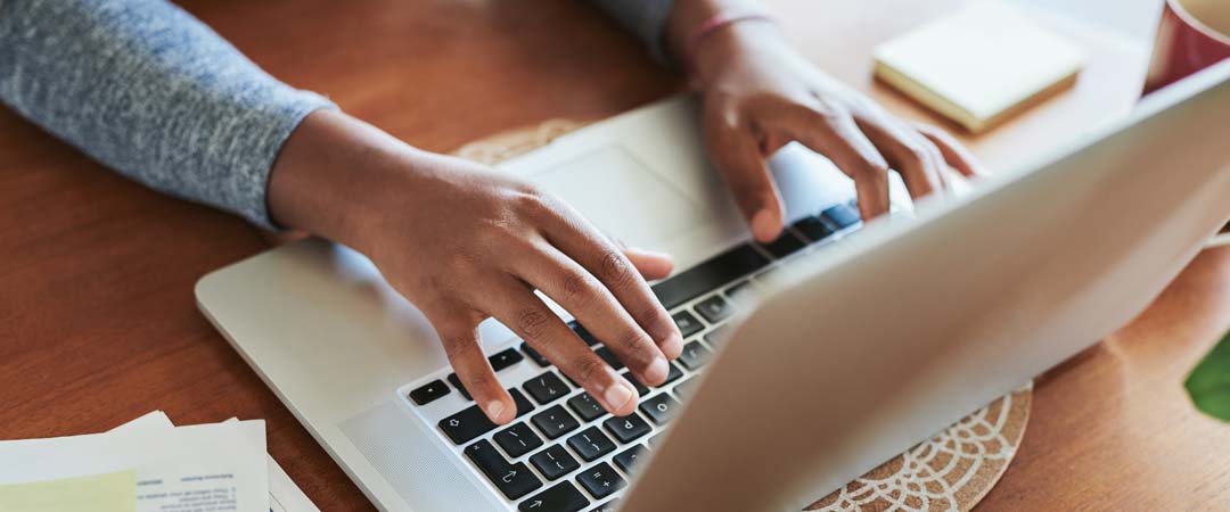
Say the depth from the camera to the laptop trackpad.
The camera is 1006 millimeters from the laptop trackpad.

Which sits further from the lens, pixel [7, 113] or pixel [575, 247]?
It's pixel [7, 113].

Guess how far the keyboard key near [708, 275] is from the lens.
It's 951 millimeters away.

